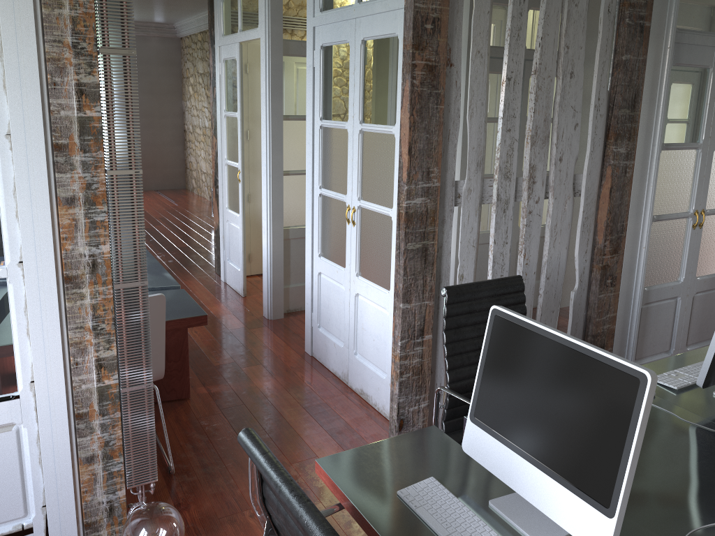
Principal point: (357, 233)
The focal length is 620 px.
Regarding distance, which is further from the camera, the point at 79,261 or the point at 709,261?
the point at 709,261

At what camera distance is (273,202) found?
15.7 feet

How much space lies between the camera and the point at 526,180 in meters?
3.00

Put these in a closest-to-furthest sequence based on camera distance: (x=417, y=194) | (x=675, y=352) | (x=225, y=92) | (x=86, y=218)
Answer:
(x=86, y=218), (x=417, y=194), (x=675, y=352), (x=225, y=92)

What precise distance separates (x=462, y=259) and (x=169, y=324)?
1.47m

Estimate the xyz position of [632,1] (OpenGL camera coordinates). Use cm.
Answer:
(136, 115, -305)

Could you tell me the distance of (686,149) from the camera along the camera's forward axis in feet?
11.8

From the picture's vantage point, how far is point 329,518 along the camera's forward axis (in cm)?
263

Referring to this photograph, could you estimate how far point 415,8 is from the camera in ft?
8.05

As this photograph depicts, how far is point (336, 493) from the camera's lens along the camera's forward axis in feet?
5.46

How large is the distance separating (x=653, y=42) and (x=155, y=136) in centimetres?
986

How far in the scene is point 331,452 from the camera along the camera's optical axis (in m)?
3.12

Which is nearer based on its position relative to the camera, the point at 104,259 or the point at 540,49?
the point at 104,259

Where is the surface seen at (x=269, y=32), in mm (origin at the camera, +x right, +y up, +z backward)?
(-644, 1465, -4505)

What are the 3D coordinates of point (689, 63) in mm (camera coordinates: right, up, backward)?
(1841, 945, -3428)

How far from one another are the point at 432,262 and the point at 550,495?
4.61ft

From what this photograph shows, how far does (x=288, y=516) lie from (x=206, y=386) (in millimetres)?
2660

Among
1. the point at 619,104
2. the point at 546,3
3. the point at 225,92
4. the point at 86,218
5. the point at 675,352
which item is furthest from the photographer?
the point at 225,92

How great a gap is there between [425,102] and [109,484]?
1.93 metres

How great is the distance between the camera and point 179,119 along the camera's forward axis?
11.6m

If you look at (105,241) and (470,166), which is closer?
(105,241)

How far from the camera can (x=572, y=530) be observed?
138cm

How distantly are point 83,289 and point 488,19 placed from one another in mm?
1971
